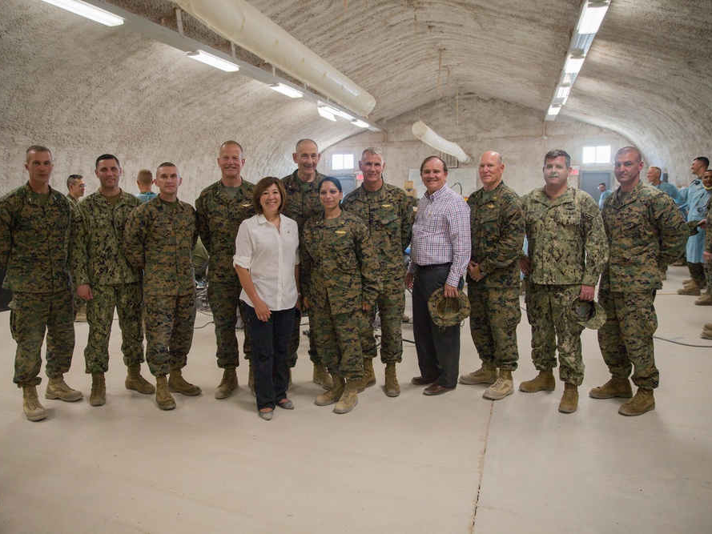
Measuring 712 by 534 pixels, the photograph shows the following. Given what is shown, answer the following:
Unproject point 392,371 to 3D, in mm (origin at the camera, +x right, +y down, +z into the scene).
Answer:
(272, 778, 3691)

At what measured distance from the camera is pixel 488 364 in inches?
151

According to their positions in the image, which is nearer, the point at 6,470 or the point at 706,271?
the point at 6,470

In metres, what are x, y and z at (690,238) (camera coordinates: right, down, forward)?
(4.51, -0.38, 6.85)

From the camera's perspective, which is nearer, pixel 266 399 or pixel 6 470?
pixel 6 470

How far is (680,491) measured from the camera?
7.90 ft

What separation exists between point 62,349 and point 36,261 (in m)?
0.66

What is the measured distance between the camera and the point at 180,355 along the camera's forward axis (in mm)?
3607

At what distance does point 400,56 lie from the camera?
992 cm

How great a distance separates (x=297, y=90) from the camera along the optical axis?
867cm

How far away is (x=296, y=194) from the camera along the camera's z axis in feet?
11.9

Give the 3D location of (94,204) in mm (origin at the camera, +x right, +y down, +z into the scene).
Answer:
(-1841, -439, 3429)

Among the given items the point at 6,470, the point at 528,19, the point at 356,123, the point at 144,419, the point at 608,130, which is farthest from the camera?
the point at 608,130

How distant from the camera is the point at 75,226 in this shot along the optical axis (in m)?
3.39

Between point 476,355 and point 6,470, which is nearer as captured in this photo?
point 6,470

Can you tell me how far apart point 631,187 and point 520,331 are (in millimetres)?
2500

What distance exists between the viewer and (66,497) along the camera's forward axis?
2359 millimetres

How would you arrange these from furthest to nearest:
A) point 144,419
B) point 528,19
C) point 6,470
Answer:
point 528,19
point 144,419
point 6,470

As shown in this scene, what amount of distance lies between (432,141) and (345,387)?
8.78m

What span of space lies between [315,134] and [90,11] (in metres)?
10.8

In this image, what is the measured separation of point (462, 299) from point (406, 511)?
1.52m

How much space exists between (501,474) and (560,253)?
4.92ft

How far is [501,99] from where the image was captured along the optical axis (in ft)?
49.7
